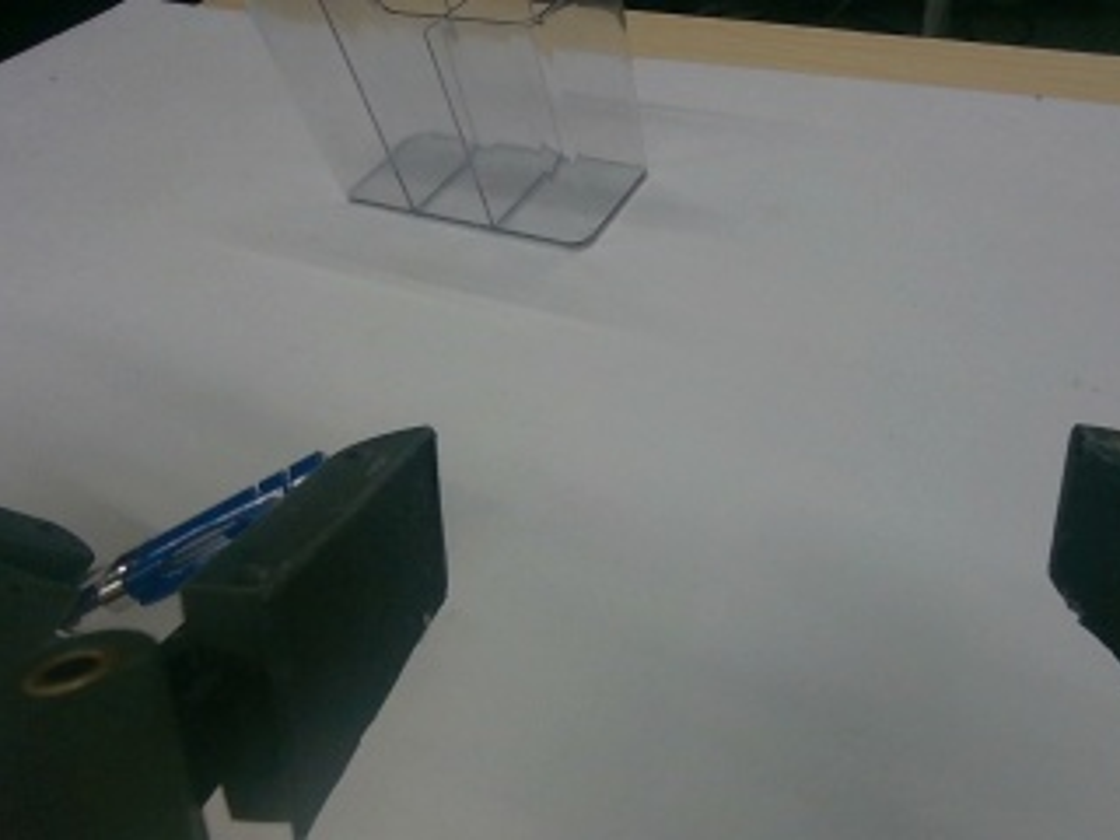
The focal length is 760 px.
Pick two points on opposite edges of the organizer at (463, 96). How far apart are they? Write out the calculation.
True size ≈ 13.4 cm
Opposite edges: (306, 122), (638, 122)
Size in the image = 638 - 306 = 332 px
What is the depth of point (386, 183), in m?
0.315
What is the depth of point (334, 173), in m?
0.326
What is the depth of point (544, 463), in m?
0.231
